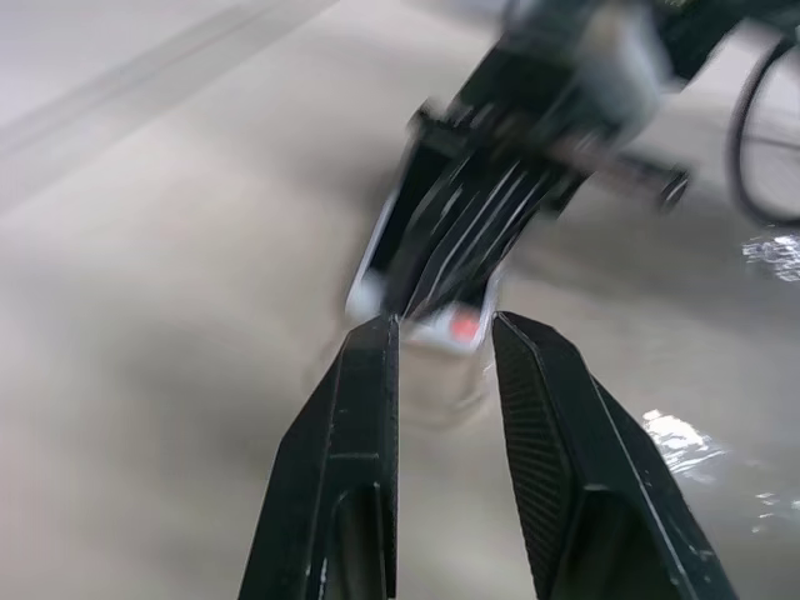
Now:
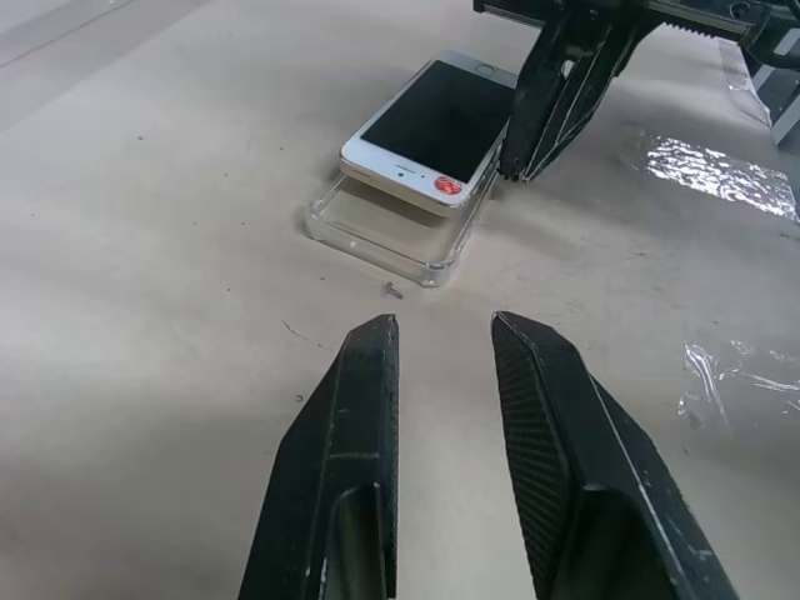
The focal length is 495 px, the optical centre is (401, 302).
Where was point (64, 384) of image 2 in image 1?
[93, 391]
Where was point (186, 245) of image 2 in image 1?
[213, 281]
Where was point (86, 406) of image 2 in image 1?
[104, 412]
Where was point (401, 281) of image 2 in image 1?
hidden
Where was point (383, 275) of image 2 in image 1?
hidden
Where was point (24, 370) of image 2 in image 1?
[69, 375]
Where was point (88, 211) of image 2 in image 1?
[144, 244]
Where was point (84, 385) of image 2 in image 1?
[107, 394]
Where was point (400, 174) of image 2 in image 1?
hidden
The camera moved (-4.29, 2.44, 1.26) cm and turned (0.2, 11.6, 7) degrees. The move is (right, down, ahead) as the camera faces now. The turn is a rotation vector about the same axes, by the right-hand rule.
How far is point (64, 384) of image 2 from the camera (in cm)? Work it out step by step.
In image 1: (93, 391)
Lens distortion: small
Corrected for the turn = (93, 391) rotated by (-0.2, -11.6, -7) degrees = (-52, 458)
Shift in x = -52 - 64 = -116 px
Pixels from centre = -52 - 401 = -453 px
Depth = (focal length * move right - pixels from centre * move ahead) / shift = (495 * (-4.29) - (-453) * 1.26) / (-116) = (-2123.55 - (-570.78)) / (-116) = -1552.77 / (-116) = 13.4 cm
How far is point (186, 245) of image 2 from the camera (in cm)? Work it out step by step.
In image 1: (213, 281)
Lens distortion: small
Corrected for the turn = (213, 281) rotated by (-0.2, -11.6, -7) degrees = (86, 313)
Shift in x = 86 - 186 = -100 px
Pixels from centre = 86 - 401 = -315 px
Depth = (focal length * move right - pixels from centre * move ahead) / shift = (495 * (-4.29) - (-315) * 1.26) / (-100) = (-2123.55 - (-396.9)) / (-100) = -1726.65 / (-100) = 17.3 cm
